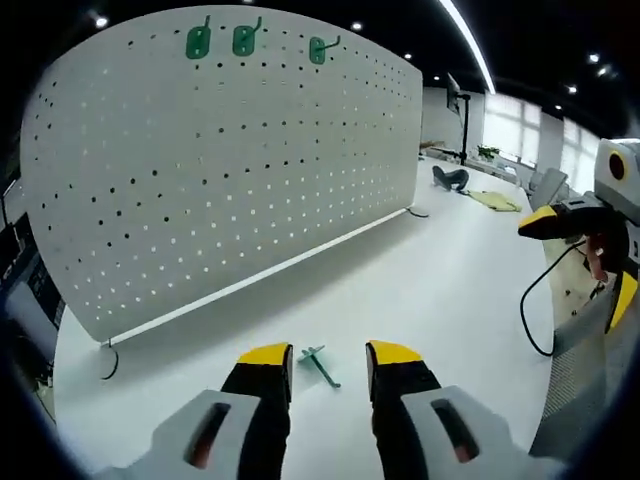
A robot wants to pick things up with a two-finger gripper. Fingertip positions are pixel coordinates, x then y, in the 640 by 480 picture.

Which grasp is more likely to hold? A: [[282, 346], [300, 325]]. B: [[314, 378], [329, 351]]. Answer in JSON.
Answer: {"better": "B", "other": "misses"}

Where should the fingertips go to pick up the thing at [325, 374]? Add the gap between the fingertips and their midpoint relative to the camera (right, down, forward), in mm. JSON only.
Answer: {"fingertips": [[294, 375], [343, 353]], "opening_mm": 53, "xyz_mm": [-6, 113, 177]}

